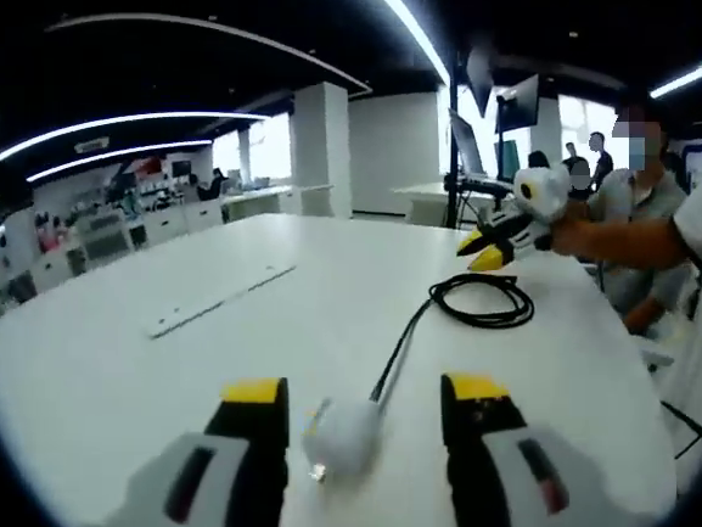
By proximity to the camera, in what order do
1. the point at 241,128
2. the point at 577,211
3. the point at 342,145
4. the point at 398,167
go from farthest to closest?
the point at 241,128 > the point at 398,167 > the point at 342,145 > the point at 577,211

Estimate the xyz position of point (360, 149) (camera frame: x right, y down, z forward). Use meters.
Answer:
(0.196, -2.471, 5.171)

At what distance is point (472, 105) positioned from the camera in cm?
354.4

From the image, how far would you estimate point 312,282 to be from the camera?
0.410 metres

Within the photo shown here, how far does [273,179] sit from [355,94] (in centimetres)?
270.1

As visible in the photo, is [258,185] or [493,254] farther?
[258,185]

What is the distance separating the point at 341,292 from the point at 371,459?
0.257m

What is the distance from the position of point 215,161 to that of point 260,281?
291.69 inches

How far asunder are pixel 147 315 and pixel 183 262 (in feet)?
0.875

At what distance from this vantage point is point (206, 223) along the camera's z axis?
2093mm

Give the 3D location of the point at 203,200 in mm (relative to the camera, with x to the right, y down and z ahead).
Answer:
(-1899, -802, 2841)

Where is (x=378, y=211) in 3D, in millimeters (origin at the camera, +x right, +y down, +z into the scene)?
(595, -1118, 5397)

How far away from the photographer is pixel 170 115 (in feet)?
10.778

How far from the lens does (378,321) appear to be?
0.300 meters

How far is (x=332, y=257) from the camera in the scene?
527 millimetres

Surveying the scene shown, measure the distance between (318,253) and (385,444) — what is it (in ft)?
1.446

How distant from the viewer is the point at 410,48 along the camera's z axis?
8.667 feet

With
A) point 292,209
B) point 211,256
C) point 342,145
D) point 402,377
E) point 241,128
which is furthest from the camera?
point 241,128

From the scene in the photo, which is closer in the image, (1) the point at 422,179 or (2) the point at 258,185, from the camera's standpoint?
(1) the point at 422,179

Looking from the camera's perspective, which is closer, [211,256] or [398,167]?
[211,256]

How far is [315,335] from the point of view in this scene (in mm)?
278

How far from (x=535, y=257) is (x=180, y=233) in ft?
7.853

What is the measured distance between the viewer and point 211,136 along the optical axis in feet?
19.068
